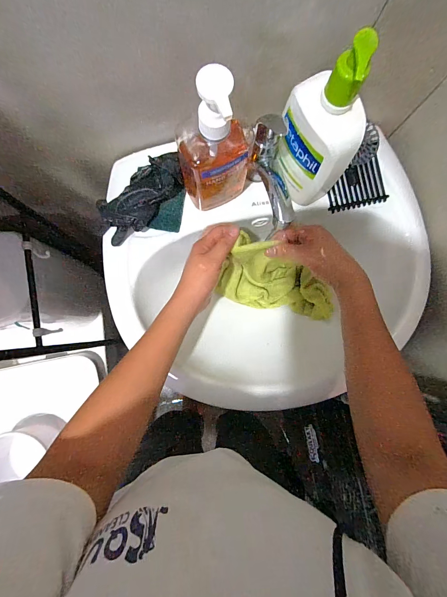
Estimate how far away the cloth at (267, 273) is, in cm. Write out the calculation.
Edge pixels: (223, 267), (334, 304)
Physical size: about 18.4 cm
Size in the image = sqrt((334 - 223)^2 + (304 - 267)^2) = 117 px
Focal length: about 290 px
Depth = focal length * physical size / size in the image = 290 * 18.4 / 117 = 45.6 cm
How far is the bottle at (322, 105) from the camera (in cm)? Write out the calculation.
Edge pixels: (373, 28), (299, 205)
Physical size: about 21.8 cm
Size in the image = sqrt((373 - 299)^2 + (205 - 28)^2) = 192 px
Depth = focal length * physical size / size in the image = 290 * 21.8 / 192 = 32.9 cm
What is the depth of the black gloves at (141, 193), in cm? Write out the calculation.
Edge pixels: (97, 208), (184, 187)
Physical size: about 12.4 cm
Size in the image = sqrt((184 - 97)^2 + (208 - 187)^2) = 89 px
Depth = focal length * physical size / size in the image = 290 * 12.4 / 89 = 40.4 cm
